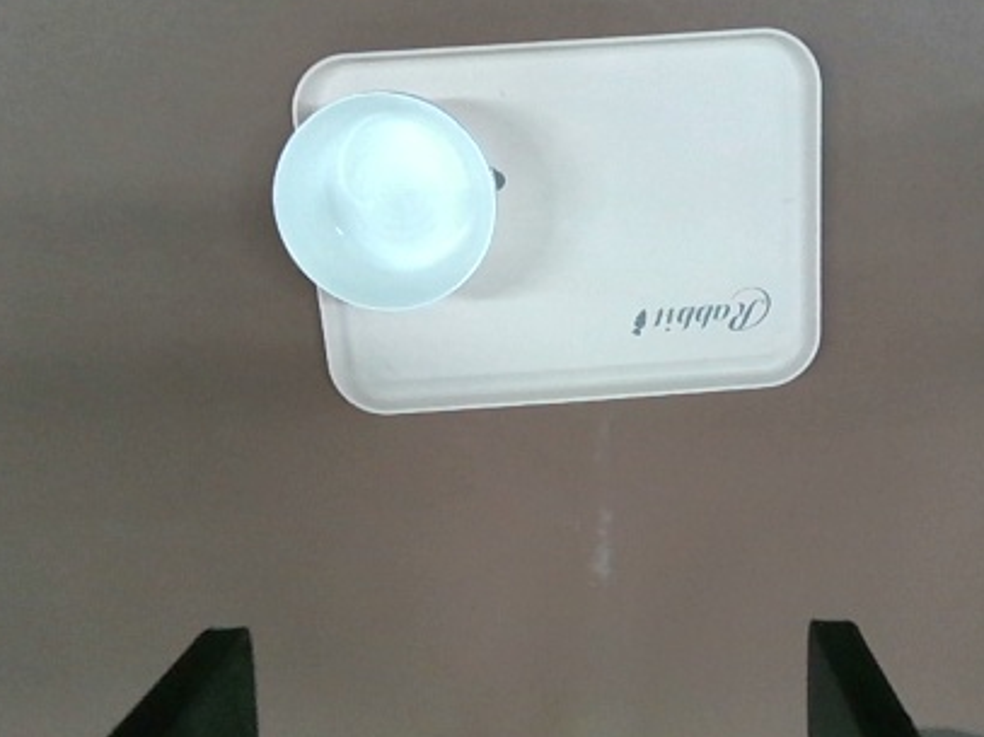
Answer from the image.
(1) Tell me the sideways offset of the white bowl located at x=385, y=187 relative to the end effector. Tell me briefly.
Solution: It's 11.2 cm left.
(2) find the forward offset of the white bowl located at x=385, y=187 from the fingertips along the gripper's pointing direction
Tell me briefly.
Solution: 38.8 cm ahead.
(3) up/down in my cam frame to face the white bowl located at x=385, y=187
Answer in a sentence.
Solution: Go up to aim at the white bowl located at x=385, y=187.
